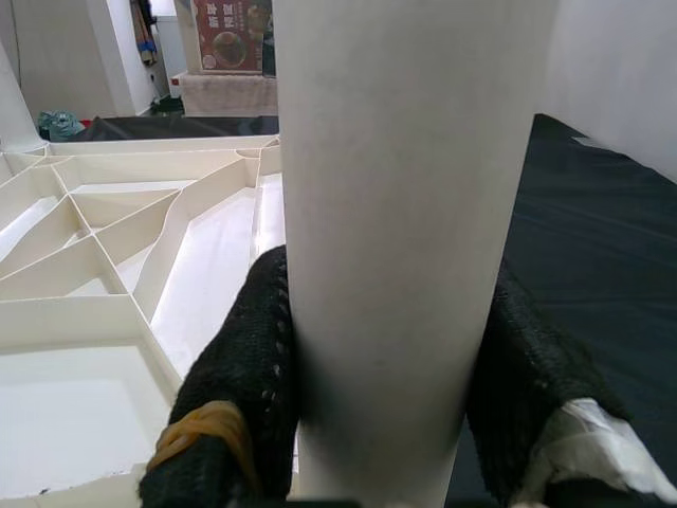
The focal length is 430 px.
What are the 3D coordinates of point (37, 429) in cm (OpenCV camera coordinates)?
(-15.3, 9.1, 21.4)

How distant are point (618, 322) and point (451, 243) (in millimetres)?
304

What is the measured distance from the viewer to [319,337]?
63mm

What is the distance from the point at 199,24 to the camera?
3.694 feet

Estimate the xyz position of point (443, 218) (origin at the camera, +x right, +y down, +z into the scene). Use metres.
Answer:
(0.013, -0.004, 0.053)

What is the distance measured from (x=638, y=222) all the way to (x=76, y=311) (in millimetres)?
484

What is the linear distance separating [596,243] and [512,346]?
1.255ft

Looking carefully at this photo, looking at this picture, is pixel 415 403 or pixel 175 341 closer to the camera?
pixel 415 403

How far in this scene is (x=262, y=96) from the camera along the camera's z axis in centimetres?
118.5

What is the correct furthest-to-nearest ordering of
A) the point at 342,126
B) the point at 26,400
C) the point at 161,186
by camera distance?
the point at 161,186 → the point at 26,400 → the point at 342,126

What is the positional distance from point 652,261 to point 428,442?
38.2 centimetres

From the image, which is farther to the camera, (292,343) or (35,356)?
(35,356)

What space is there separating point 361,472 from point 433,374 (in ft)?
0.084

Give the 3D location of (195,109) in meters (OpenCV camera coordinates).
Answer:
(-0.409, -0.389, 1.191)

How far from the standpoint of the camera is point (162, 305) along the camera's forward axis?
29.3cm

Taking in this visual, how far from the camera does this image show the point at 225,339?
0.062 m

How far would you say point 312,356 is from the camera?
6.6 centimetres

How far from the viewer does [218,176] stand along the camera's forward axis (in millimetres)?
418

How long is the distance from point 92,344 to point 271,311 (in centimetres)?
24.6

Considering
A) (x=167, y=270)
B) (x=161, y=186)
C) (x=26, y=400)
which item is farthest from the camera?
(x=161, y=186)

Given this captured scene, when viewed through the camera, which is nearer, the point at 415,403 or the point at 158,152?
the point at 415,403

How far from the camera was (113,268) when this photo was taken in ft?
0.961

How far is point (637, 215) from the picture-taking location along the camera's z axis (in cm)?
43.3
